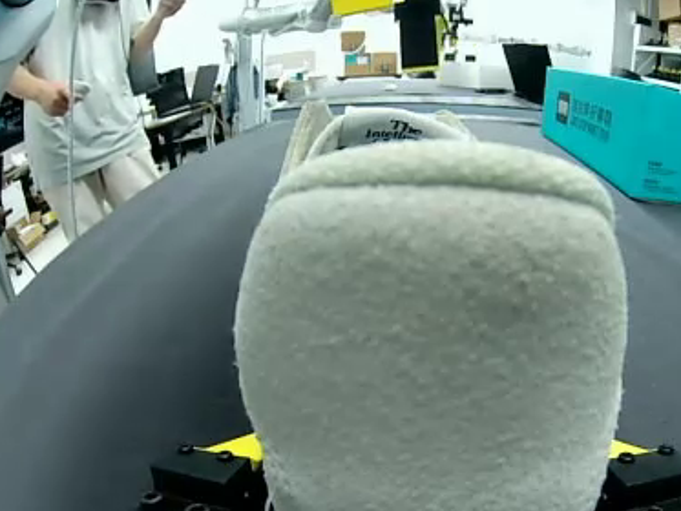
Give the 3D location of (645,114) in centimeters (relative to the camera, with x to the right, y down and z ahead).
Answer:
(31.5, -16.6, 29.8)

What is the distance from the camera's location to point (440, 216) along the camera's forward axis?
4.9cm

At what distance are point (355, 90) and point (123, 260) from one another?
1.635 metres

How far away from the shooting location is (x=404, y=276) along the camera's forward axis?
49mm

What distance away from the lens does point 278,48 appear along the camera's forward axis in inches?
155.63

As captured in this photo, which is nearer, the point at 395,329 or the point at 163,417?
the point at 395,329

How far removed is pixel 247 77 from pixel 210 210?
193.2 centimetres

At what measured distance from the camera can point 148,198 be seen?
488 millimetres

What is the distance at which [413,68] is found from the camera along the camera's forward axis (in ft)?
0.653

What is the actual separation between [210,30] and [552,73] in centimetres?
394.3

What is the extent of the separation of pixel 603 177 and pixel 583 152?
79mm

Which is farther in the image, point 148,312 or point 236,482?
point 148,312

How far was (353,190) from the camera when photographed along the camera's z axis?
5.4 cm

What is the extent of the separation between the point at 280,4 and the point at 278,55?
2.612 metres

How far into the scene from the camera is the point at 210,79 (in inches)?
86.91

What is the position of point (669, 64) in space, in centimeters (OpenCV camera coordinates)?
(347.2, -233.7, 273.3)

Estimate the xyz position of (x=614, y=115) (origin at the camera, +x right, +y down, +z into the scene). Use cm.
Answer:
(32.7, -18.7, 36.6)

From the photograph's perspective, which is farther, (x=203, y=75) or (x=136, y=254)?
(x=203, y=75)

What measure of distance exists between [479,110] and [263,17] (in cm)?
126.8

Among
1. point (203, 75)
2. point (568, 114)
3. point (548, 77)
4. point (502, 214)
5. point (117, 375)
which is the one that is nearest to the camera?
point (502, 214)

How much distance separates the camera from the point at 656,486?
0.046 metres

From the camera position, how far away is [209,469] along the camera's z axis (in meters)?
0.070

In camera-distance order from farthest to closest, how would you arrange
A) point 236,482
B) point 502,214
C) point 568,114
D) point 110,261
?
point 568,114
point 110,261
point 236,482
point 502,214
